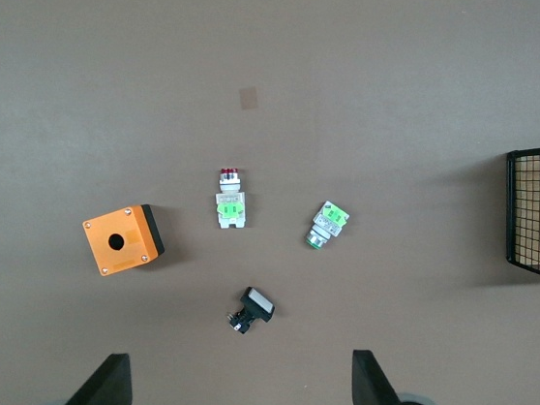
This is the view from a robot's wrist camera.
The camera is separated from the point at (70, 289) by 55.8 centimetres.
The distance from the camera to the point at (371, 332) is 54.7 centimetres.
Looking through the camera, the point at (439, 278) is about 53.8 centimetres away.
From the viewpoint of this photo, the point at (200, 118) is 53.3 centimetres away.
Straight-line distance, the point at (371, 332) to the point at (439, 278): 12.7 centimetres.
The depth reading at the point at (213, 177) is 53.9 centimetres.
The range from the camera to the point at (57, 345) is 56.5 centimetres.
